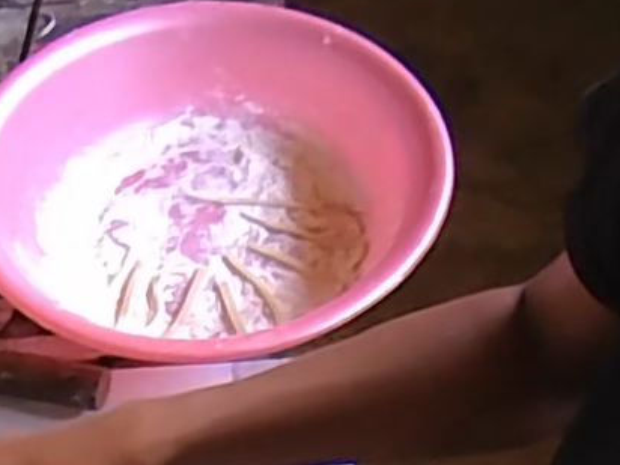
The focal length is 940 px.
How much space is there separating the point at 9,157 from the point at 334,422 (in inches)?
20.19

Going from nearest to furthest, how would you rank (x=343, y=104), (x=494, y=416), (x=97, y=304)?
(x=494, y=416) → (x=97, y=304) → (x=343, y=104)

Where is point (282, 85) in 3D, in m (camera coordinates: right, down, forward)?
(-0.029, -0.153, 0.974)

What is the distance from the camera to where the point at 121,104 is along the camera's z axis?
94.5 cm

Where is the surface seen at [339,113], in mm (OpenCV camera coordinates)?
(29, -120, 952)

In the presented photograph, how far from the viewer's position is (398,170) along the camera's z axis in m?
0.883

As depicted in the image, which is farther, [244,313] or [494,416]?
[244,313]

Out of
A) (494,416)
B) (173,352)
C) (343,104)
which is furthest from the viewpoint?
(343,104)

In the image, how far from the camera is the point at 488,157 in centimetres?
225.3

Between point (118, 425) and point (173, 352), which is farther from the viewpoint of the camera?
point (173, 352)

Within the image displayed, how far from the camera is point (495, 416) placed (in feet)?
1.559

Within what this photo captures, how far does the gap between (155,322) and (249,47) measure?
0.315 meters

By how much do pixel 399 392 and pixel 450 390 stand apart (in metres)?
0.024

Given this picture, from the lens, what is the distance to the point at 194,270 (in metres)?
0.866

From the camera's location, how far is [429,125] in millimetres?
844

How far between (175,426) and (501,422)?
0.165m

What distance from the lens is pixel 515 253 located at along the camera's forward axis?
7.255 feet

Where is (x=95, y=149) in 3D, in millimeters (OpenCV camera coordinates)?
(-222, -86, 958)

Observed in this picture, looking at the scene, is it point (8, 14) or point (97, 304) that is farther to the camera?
point (8, 14)

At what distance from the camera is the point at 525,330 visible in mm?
463

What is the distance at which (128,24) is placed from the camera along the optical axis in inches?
37.07

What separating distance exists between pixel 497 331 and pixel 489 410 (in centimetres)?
3.8

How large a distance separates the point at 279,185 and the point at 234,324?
0.562ft
